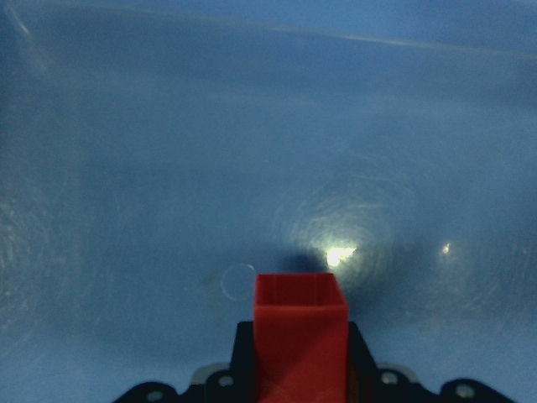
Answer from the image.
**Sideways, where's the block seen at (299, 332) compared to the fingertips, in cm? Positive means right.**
-0.2

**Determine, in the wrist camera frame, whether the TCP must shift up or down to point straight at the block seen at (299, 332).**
up

